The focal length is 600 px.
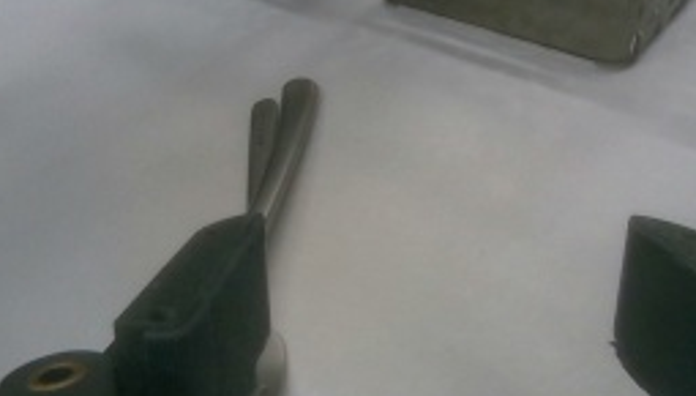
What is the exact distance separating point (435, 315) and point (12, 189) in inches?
8.79

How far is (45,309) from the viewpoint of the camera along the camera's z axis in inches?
9.48

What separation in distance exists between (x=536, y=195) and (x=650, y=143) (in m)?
0.051

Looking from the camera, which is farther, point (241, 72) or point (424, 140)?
point (241, 72)

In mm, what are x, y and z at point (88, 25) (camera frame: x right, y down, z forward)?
(-170, -113, 405)

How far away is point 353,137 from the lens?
0.268 meters

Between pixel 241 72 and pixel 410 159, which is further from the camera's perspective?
pixel 241 72

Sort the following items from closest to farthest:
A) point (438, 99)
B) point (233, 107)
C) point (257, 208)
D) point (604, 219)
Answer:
point (604, 219) → point (257, 208) → point (438, 99) → point (233, 107)

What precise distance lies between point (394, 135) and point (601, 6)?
0.101m

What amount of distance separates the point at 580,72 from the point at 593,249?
99 millimetres

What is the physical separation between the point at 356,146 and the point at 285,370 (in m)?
0.108

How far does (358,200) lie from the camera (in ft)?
0.787

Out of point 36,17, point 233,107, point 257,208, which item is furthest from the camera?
point 36,17

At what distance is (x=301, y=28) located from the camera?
342 millimetres

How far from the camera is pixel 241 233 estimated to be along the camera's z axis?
92mm

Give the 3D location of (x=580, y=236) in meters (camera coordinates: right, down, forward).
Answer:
(0.082, 0.013, 0.203)

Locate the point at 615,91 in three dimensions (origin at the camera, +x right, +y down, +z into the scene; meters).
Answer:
(0.115, -0.046, 0.247)

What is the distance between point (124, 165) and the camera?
294 mm

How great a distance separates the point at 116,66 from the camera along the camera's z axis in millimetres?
360

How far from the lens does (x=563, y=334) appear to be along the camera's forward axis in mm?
180

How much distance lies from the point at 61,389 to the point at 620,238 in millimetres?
183

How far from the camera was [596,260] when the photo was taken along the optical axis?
0.195 m
